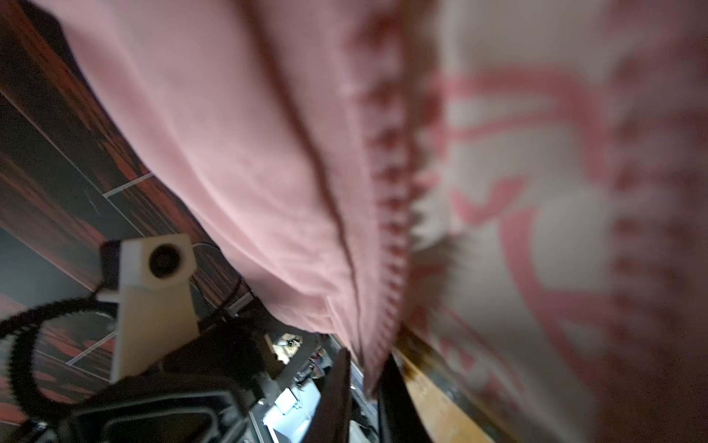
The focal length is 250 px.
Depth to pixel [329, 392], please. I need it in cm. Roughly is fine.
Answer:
It's roughly 7 cm from the lens.
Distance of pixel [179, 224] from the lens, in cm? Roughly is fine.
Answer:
Pixel [179, 224] sits about 51 cm away.
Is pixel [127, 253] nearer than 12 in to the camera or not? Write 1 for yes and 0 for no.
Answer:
1
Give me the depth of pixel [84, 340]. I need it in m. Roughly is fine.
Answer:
Roughly 0.47 m.
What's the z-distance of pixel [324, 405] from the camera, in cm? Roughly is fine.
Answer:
Its depth is about 6 cm.
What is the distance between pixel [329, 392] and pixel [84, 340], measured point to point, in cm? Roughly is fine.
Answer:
~68 cm
